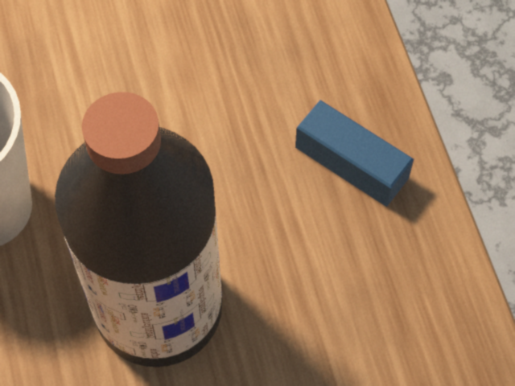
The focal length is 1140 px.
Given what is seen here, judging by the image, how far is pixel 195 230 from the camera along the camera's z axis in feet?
1.606

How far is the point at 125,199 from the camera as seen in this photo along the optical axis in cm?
46.5

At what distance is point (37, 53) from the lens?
2.284ft

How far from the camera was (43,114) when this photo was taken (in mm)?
677

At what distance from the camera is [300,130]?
64.4 cm

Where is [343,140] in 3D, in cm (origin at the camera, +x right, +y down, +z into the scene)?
(4.8, -3.0, 64.0)

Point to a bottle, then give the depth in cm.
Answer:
(142, 232), 47.5 cm

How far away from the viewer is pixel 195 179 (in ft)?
1.600

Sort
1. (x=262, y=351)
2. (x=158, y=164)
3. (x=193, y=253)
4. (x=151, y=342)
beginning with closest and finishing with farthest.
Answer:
(x=158, y=164) < (x=193, y=253) < (x=151, y=342) < (x=262, y=351)

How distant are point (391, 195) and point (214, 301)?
126 millimetres

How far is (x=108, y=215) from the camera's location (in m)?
0.471

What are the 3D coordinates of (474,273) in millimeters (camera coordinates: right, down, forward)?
(120, 45, 632)

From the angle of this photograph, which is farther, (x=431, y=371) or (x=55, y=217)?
(x=55, y=217)

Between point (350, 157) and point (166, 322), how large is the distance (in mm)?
152

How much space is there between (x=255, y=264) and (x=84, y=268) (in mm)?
145

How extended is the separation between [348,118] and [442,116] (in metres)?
1.147

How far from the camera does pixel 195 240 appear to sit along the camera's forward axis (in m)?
0.492

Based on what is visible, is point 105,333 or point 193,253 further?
point 105,333
